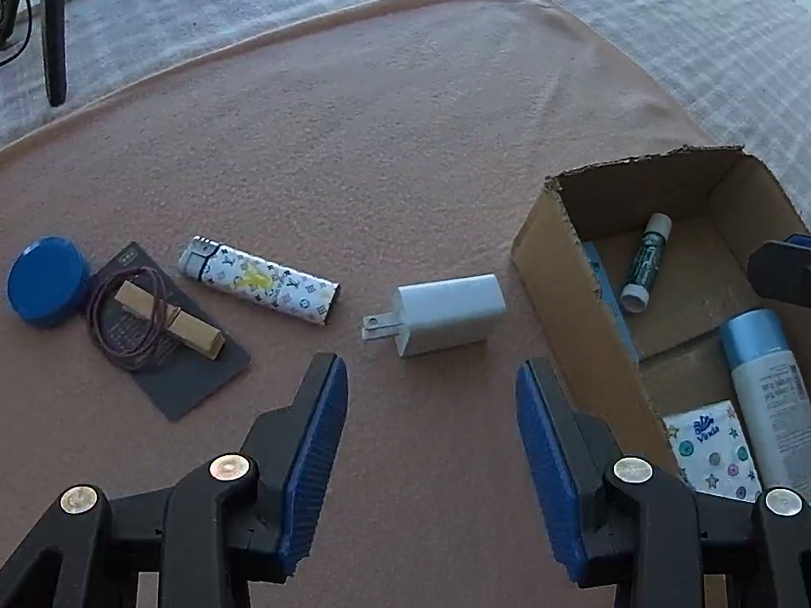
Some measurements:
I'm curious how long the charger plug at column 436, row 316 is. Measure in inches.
My estimate is 2.6 in.
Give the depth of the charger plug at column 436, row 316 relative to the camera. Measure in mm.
Maybe 225 mm.
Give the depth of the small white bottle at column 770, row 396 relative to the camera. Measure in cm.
Roughly 23.0 cm from the viewpoint.
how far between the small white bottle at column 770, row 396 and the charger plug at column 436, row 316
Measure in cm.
About 18.8 cm.
